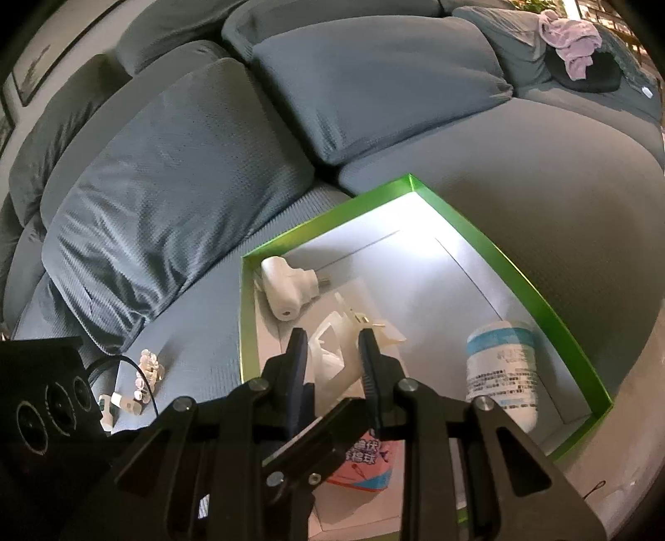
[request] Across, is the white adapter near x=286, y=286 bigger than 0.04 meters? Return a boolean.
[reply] true
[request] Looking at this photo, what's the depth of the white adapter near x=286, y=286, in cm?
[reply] 23.9 centimeters
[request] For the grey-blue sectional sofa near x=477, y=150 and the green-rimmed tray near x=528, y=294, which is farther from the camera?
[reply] the grey-blue sectional sofa
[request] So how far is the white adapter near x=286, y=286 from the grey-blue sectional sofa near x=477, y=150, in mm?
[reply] 369 millimeters
